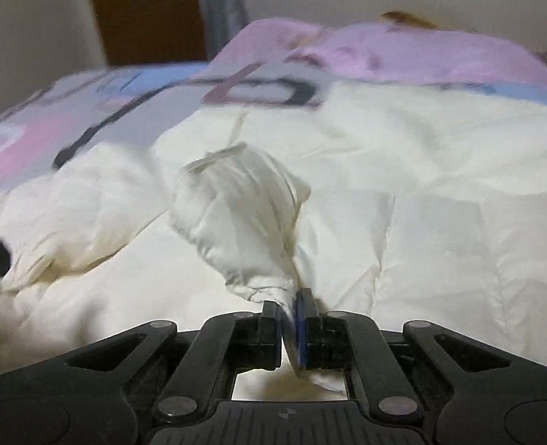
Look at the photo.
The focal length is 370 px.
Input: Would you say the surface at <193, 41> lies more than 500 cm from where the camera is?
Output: nope
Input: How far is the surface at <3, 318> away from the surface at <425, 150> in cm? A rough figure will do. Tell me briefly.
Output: Somewhere around 36 cm.
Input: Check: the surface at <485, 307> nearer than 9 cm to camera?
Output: nope
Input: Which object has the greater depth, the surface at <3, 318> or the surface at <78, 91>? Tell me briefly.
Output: It's the surface at <78, 91>.
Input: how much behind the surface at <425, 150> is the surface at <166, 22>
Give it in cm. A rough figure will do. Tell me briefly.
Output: Estimated 160 cm.
